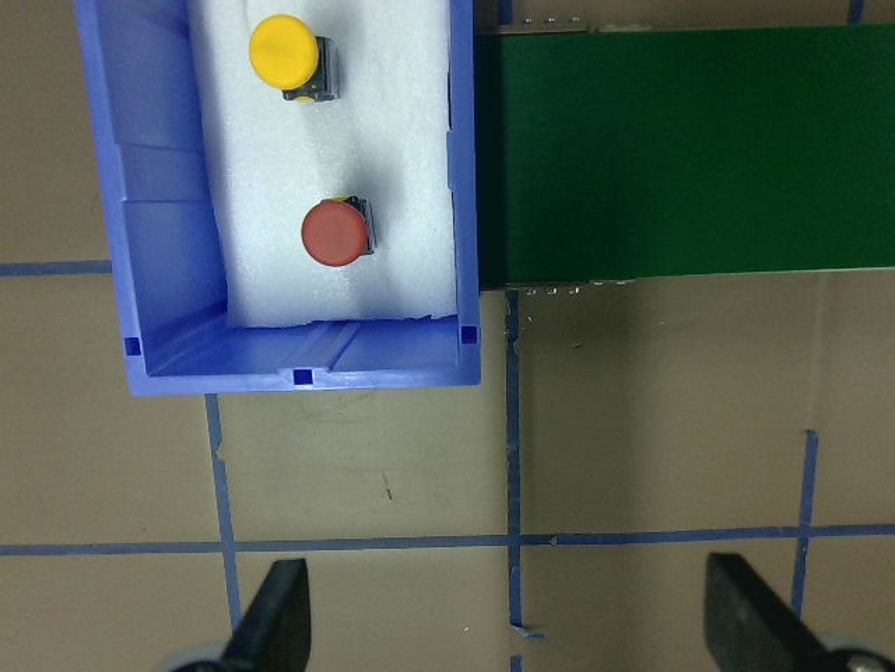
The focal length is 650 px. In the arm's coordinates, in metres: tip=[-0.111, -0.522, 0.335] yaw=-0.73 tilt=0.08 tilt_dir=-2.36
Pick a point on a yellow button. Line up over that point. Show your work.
Yellow button: pixel (284, 55)
Going straight down, the gripper lands at: (477, 369)
Offset right in the picture ≈ -0.104 m
Offset up in the picture ≈ 0.174 m
Picture right, in the arm's axes = (cos(yaw), sin(yaw)) = (cos(-0.73), sin(-0.73)) = (0.745, -0.667)
Picture up, in the arm's axes = (-sin(yaw), cos(yaw)) = (0.667, 0.745)
Move = offset right · picture right + offset up · picture up = -0.104 · (0.745, -0.667) + 0.174 · (0.667, 0.745) = (0.039, 0.199) m
Goal = tip + move = (-0.111, -0.522) + (0.039, 0.199) = (-0.072, -0.323) m
Distance to move = √(0.039² + 0.199²) = 0.203 m
Lined up already (within 0.02 m)? 0.203 ≥ 0.02, so no
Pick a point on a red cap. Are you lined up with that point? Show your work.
Red cap: pixel (333, 230)
Going straight down, the gripper lands at: (477, 369)
Offset right in the picture ≈ -0.082 m
Offset up in the picture ≈ 0.080 m
Picture right, in the arm's axes = (cos(yaw), sin(yaw)) = (cos(-0.73), sin(-0.73)) = (0.745, -0.667)
Picture up, in the arm's axes = (-sin(yaw), cos(yaw)) = (0.667, 0.745)
Move = offset right · picture right + offset up · picture up = -0.082 · (0.745, -0.667) + 0.080 · (0.667, 0.745) = (-0.008, 0.114) m
Goal = tip + move = (-0.111, -0.522) + (-0.008, 0.114) = (-0.119, -0.408) m
Distance to move = √((-0.008)² + 0.114²) = 0.114 m
Lined up (within 0.02 m)? 0.114 ≥ 0.02, so no
